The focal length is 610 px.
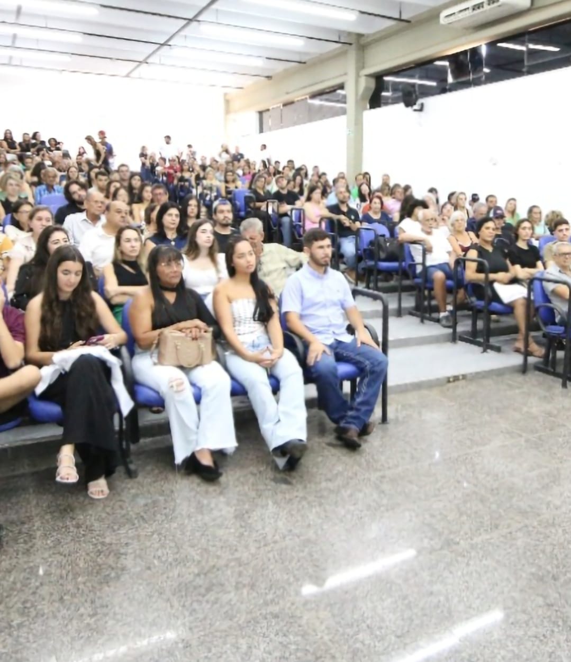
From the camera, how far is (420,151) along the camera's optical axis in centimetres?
1122

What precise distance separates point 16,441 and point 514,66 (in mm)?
9122

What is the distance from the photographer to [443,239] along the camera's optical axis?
5.84 metres

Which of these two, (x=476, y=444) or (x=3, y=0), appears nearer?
(x=476, y=444)

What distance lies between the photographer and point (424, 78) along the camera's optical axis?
36.9 ft

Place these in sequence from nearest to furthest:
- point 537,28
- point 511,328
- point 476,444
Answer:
point 476,444 < point 511,328 < point 537,28

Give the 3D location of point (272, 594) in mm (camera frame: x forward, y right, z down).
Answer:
(2000, -43, 864)

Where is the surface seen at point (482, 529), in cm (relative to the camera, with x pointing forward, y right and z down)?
(242, 78, 79)

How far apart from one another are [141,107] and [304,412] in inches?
646

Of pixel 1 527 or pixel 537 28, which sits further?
pixel 537 28

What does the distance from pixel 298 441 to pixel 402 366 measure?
6.30 ft

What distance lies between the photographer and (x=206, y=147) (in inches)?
730

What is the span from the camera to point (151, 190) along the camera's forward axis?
20.3 ft

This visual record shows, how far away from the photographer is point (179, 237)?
4.72 metres

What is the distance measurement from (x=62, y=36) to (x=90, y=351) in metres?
11.6

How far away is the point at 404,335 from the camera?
5.18 metres

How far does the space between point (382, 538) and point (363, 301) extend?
12.8ft

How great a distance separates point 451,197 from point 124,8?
20.8ft

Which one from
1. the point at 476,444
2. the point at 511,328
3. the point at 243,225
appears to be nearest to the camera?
the point at 476,444

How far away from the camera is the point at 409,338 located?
5113mm

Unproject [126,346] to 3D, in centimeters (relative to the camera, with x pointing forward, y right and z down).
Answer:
(316, -82, 8)

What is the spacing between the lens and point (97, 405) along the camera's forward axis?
2621 millimetres

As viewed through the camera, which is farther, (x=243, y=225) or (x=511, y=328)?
(x=511, y=328)
